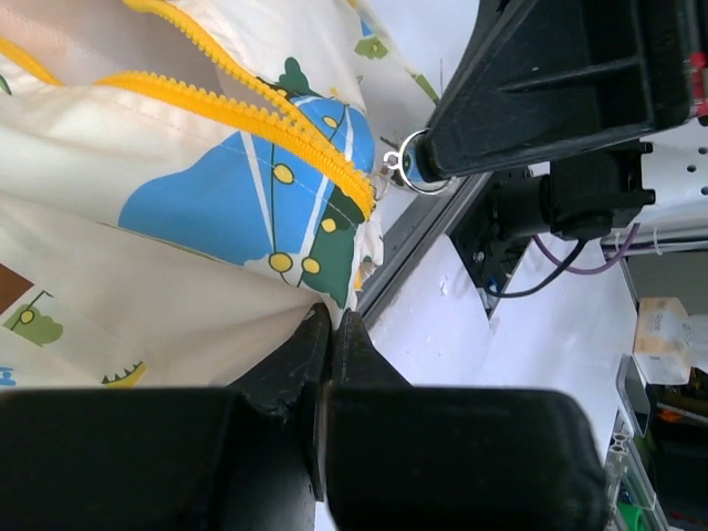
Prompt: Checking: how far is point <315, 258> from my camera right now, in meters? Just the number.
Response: 0.141

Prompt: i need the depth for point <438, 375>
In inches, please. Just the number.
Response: 16.0

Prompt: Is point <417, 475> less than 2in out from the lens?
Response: yes

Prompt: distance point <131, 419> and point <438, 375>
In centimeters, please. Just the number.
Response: 39.6

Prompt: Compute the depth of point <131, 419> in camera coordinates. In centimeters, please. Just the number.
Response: 3.3

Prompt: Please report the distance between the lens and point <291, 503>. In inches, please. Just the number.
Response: 2.7

